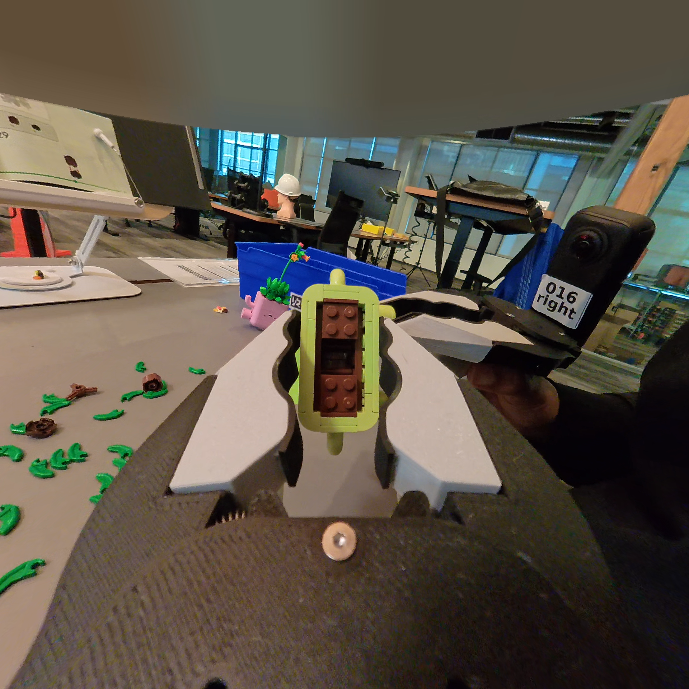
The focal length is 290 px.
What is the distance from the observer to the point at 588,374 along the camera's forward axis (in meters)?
2.789

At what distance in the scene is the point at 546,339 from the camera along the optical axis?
19.1 cm

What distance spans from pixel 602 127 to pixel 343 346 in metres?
6.416

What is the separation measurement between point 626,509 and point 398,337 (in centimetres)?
18.3

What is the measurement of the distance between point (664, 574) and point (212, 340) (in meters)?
0.428

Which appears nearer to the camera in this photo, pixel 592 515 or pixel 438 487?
pixel 438 487

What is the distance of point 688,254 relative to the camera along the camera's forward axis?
4.231 metres

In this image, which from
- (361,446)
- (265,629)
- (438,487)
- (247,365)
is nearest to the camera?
(265,629)

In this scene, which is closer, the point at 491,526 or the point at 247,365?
the point at 491,526

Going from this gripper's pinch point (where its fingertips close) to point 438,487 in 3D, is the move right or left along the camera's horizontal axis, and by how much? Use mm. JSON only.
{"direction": "right", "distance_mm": 21}

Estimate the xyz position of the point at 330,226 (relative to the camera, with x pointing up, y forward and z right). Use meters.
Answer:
(0.918, 2.243, -0.107)

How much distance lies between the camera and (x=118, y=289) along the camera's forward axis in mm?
462

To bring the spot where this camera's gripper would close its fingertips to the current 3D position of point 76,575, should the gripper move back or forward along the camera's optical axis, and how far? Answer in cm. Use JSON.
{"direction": "back", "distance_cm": 10.4}

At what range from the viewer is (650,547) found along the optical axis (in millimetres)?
140

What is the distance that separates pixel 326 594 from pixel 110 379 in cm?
32.2

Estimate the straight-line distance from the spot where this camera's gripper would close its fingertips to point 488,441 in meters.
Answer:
0.096

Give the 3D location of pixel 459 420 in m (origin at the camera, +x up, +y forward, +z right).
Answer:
(-0.020, 0.078, 0.031)

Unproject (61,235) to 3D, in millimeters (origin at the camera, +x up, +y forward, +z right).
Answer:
(1147, 3033, -2973)

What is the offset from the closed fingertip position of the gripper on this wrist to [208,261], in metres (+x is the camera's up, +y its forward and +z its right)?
(0.205, 0.612, -0.360)

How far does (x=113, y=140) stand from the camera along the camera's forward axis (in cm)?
39.7

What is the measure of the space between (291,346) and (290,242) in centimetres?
274.3

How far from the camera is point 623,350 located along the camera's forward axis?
3717mm

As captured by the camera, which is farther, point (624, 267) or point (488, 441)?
point (624, 267)

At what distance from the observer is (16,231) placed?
2.179 m

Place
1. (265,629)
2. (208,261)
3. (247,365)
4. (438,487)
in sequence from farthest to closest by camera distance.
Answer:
(208,261), (247,365), (438,487), (265,629)

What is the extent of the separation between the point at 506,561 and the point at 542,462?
2.9 centimetres

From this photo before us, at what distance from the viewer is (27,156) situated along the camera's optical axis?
1.053 feet
